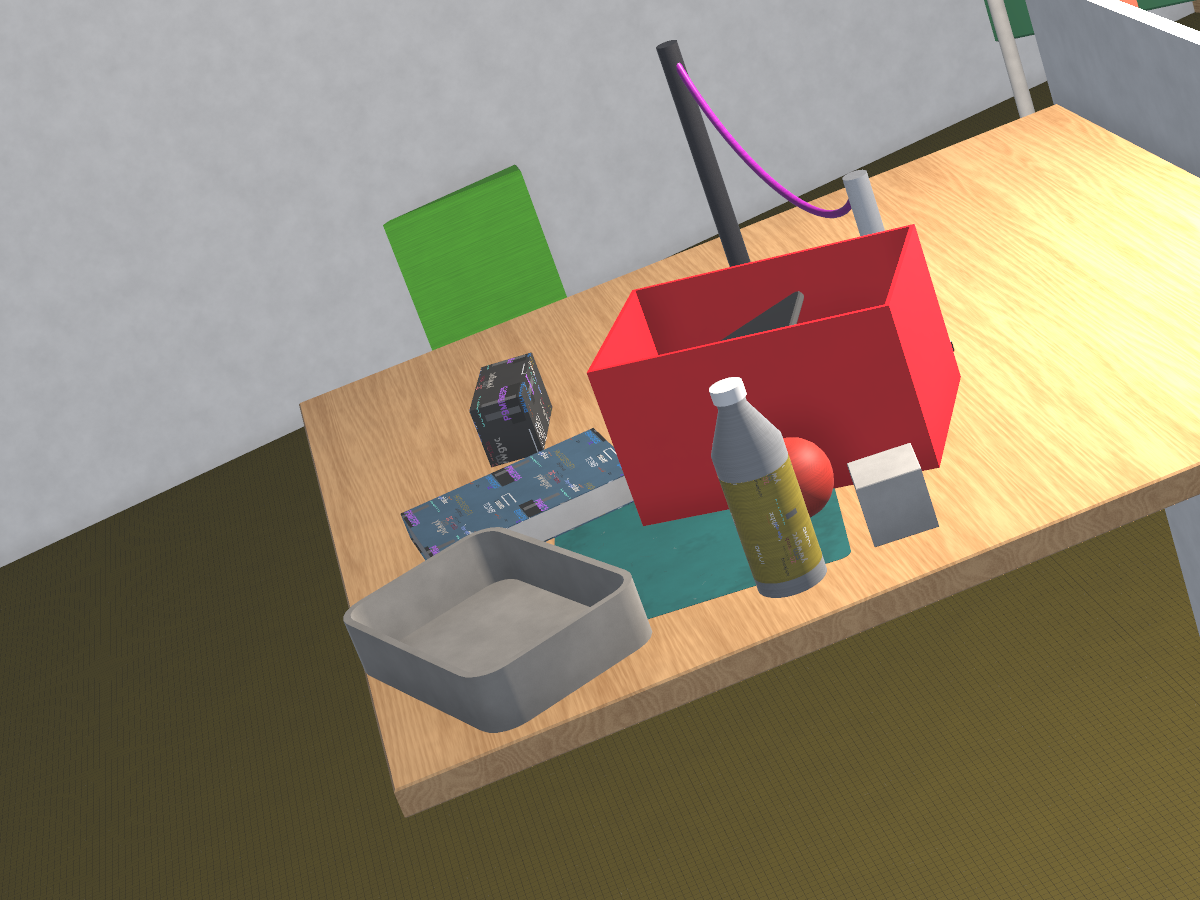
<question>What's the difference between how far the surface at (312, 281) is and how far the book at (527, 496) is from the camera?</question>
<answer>3.05 meters farther.</answer>
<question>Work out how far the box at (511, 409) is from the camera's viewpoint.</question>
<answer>Depth: 2.59 meters.</answer>
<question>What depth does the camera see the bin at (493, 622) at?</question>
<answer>About 2.26 meters from the camera.</answer>
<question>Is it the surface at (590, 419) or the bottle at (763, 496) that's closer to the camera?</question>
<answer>Going with the bottle at (763, 496).</answer>
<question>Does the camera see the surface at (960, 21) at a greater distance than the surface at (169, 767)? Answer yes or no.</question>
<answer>Yes.</answer>
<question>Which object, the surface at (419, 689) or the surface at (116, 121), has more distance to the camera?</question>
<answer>The surface at (116, 121) is further.</answer>
